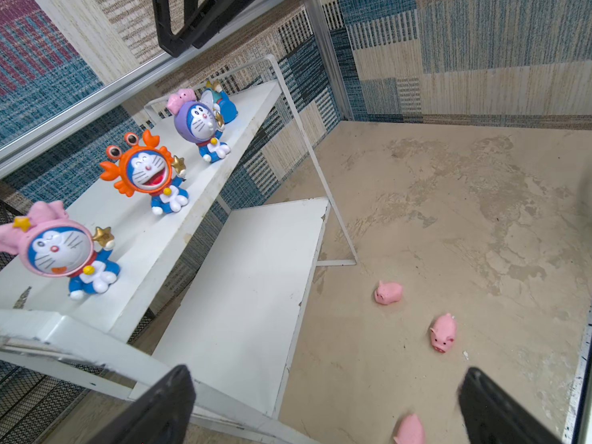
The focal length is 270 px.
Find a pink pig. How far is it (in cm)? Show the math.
Position in the image: (411, 434)
Endpoints: (395, 443), (425, 438)
Size in the image = √((425 − 395)² + (443 − 438)²) = 30 px
Real size ≈ 3.6 cm
Depth = focal length × real size ÷ size in the image = 270 × 3.6 ÷ 30 = 32.4 cm
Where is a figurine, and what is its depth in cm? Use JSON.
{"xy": [53, 245], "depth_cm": 13.6}
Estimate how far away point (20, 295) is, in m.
0.19
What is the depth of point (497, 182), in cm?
53.7
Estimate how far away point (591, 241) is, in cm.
40.7
